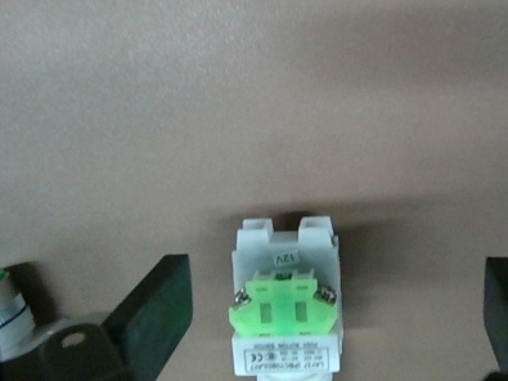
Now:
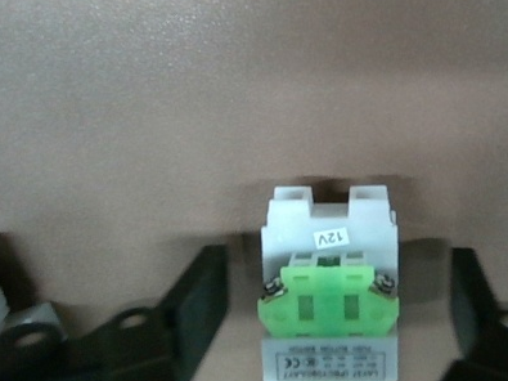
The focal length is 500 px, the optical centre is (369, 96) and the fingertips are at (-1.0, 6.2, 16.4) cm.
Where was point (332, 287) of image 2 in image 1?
[285, 296]
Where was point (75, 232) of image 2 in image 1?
[88, 259]
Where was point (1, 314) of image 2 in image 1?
[29, 328]
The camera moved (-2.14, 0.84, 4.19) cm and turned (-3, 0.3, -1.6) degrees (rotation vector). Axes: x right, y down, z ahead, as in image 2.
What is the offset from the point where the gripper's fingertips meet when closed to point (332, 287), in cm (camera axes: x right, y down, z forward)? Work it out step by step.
Match in image 1: (285, 296)
Lens distortion: small
Corrected for the turn = (285, 296) rotated by (3, -0.3, 1.6) degrees = (279, 264)
Disparity in x = 279 - 332 = -53 px
Pixels from centre = 279 - 369 = -90 px
Depth = (focal length · move right - pixels from centre · move ahead) / disparity = (500 · (-2.14) - (-90) · 4.19) / (-53) = (-1070 - (-377.1)) / (-53) = -692.9 / (-53) = 13.1 cm
Right of the camera = (x - centre x) · depth / focal length = (332 - 369) · 13.1 / 500 = -1.0 cm
Down from the camera = (y - centre y) · depth / focal length = (287 - 96) · 13.1 / 500 = 5.0 cm
From the fingertips = (right, down, depth) - fingertips = (-1.0, 5.0, 13.1) - (-1.0, 6.2, 16.4) = (0.0, -1.2, -3.3) cm
Between the fingers? maybe
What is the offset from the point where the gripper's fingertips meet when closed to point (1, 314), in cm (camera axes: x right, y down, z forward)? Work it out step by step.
Match in image 1: (29, 328)
Lens distortion: small, but the shift is too small to rely on once the turn is undone
Depth ≈ 14.6 cm
Right of the camera = (x - centre x) · depth / focal length = (1 - 369) · 14.6 / 500 = -10.7 cm
Down from the camera = (y - centre y) · depth / focal length = (314 - 96) · 14.6 / 500 = 6.4 cm
From the fingertips = (right, down, depth) - fingertips = (-10.7, 6.4, 14.6) - (-1.0, 6.2, 16.4) = (-9.7, 0.2, -1.8) cm
Between the fingers? no
